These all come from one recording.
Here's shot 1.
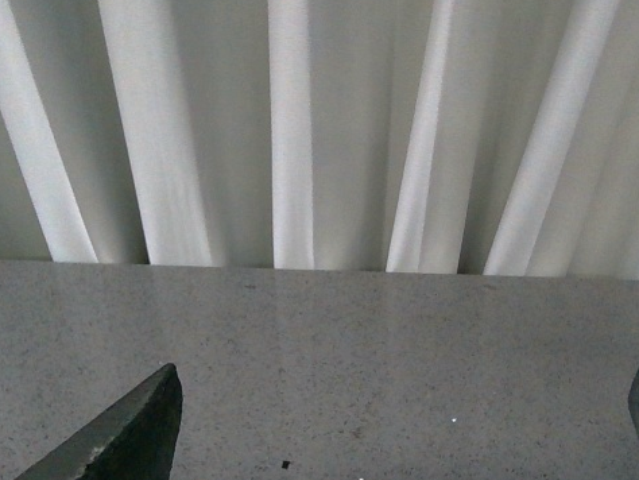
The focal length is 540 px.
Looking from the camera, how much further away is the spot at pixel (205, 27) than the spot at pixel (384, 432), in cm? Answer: 9.9
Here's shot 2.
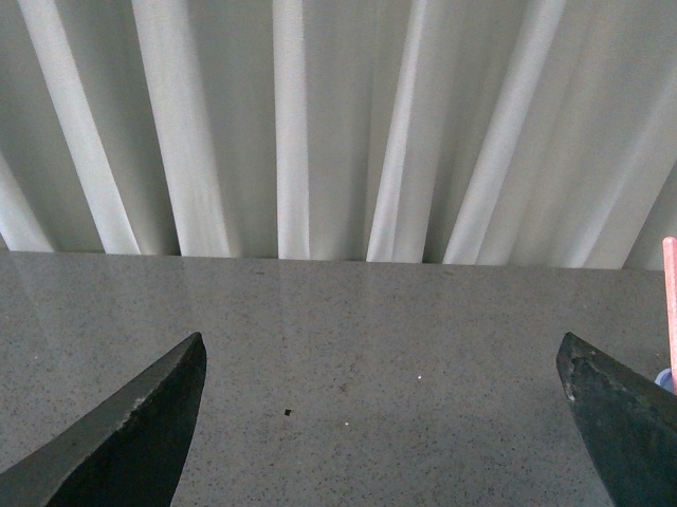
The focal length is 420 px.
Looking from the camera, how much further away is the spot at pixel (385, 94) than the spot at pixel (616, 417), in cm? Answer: 44.8
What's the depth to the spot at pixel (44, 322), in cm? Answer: 51.8
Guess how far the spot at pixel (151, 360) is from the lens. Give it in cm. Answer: 46.5
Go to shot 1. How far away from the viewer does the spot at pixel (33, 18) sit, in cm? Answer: 51.5
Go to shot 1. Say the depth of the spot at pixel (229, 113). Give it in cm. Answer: 58.5
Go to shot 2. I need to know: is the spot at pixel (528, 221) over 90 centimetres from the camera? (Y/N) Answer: N
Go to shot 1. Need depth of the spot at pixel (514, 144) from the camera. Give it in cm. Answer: 57.4
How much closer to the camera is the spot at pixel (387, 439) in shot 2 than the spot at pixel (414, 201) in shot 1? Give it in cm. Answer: 19.6
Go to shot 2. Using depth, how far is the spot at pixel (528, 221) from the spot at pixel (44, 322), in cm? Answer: 67.0
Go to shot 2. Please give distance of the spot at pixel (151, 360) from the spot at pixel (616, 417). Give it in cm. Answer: 47.2
